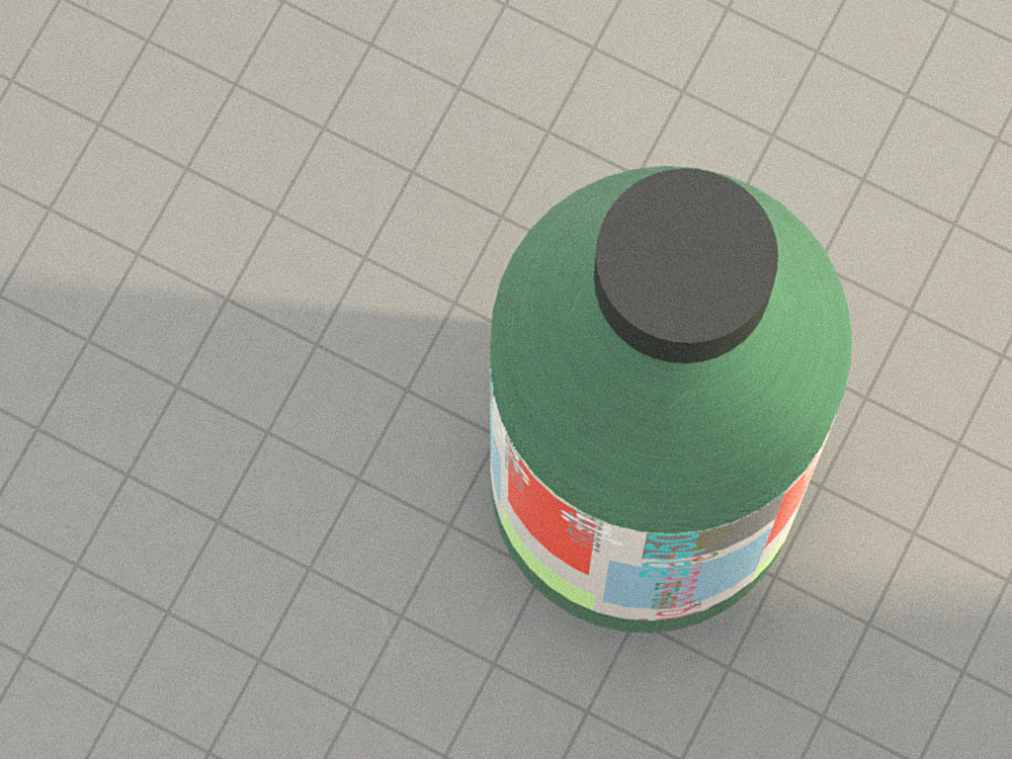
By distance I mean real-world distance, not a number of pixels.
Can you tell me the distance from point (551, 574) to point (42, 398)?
121 mm

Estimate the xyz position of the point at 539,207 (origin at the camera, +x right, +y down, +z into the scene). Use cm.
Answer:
(0.7, -3.8, 71.4)

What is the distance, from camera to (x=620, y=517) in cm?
58.7

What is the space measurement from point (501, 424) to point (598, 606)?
0.08 meters

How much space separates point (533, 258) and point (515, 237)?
0.427ft

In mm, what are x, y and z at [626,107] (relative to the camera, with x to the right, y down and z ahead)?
(26, -60, 720)

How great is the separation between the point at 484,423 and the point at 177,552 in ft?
0.23

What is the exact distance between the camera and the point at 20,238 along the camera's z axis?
71.1cm

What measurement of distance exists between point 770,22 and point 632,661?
0.15 metres

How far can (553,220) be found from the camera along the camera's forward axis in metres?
0.59

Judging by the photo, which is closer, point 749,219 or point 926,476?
point 749,219

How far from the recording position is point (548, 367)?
1.872 ft

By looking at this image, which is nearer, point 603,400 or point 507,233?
point 603,400

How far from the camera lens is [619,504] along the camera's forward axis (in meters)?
0.58

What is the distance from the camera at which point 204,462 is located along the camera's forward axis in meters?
0.70

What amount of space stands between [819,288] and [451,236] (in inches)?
5.90

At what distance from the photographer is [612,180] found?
59.0cm

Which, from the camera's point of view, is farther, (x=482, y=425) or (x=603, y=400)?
(x=482, y=425)

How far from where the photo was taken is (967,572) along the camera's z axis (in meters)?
0.69

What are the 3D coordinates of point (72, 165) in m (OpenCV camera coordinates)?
(-0.095, -0.047, 0.716)

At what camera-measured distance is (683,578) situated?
2.084 ft
